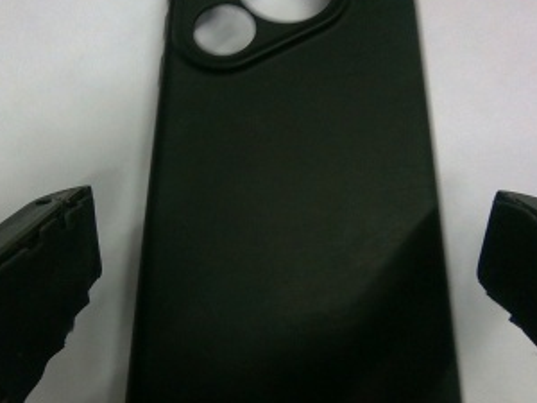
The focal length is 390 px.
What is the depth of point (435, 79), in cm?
12.0
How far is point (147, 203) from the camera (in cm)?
9.8
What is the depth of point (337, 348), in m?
0.089
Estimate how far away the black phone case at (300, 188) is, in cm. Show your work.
Actual span ≈ 7.2 cm
Endpoints: (151, 188), (434, 188)
Apparent span = 434 − 151 = 283 px
Depth = focal length × actual span / apparent span = 390 × 7.2 / 283 = 9.9 cm
